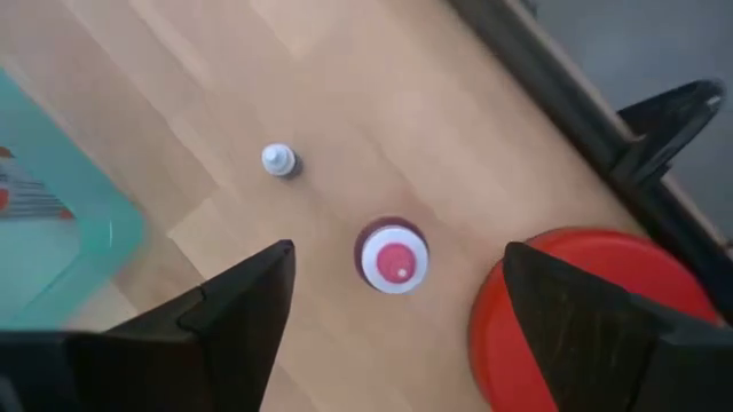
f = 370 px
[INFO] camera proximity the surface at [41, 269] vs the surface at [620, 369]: The surface at [620, 369]
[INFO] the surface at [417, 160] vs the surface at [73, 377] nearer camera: The surface at [73, 377]
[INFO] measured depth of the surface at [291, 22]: 259 mm
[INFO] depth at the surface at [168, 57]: 253 mm
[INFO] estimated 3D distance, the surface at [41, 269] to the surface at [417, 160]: 257 mm
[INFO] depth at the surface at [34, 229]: 240 mm
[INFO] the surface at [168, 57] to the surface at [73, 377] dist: 267 mm
